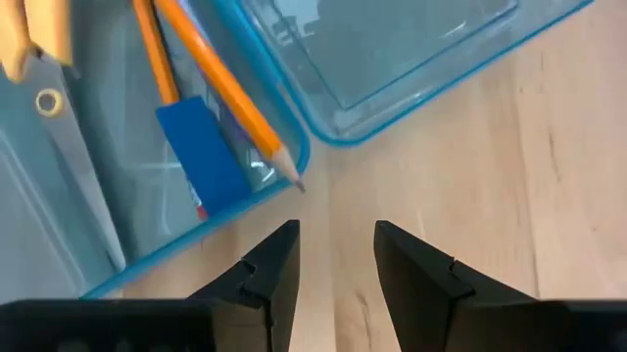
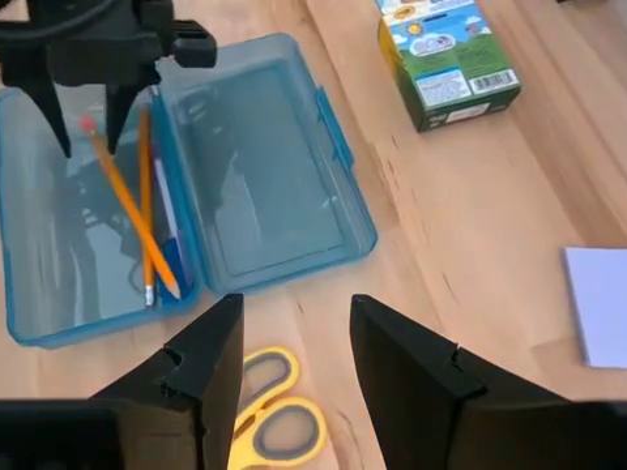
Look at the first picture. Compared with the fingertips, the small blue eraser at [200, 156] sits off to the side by 6 centimetres to the left.
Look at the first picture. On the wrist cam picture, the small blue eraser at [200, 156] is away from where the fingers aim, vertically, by 2 centimetres up.
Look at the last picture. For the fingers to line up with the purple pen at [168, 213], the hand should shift 8 centimetres to the left.
